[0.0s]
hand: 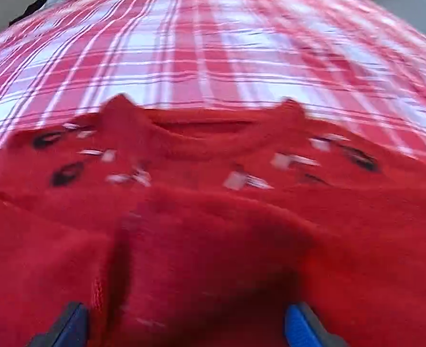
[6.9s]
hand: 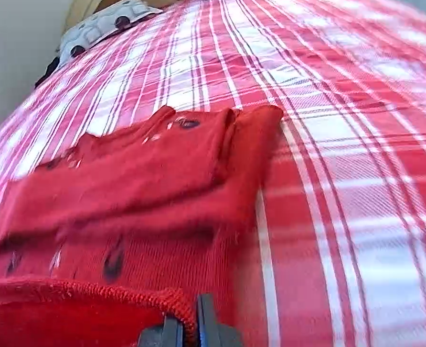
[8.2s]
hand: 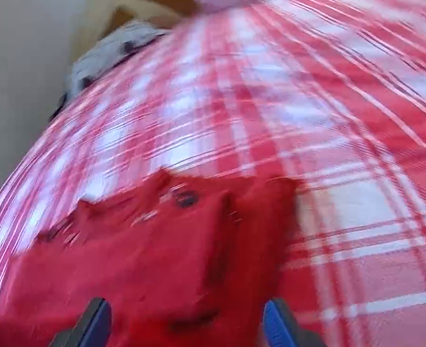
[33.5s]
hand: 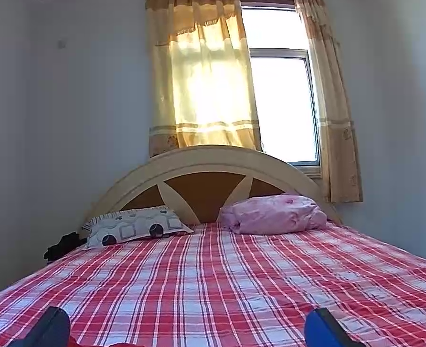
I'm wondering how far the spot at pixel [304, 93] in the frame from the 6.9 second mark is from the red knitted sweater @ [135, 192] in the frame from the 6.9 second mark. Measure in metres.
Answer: 0.243
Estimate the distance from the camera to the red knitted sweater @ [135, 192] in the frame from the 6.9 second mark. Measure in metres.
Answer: 0.266
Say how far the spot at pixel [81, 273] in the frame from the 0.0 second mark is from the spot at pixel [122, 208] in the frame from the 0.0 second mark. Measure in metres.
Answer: 0.048
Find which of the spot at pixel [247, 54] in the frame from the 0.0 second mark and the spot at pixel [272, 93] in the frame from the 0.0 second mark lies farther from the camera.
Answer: spot at pixel [247, 54] in the frame from the 0.0 second mark
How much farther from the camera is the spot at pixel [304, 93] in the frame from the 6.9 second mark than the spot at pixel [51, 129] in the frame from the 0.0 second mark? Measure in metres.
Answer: 0.122
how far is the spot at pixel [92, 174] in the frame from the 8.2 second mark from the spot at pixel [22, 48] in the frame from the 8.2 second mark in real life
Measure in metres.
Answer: 2.015
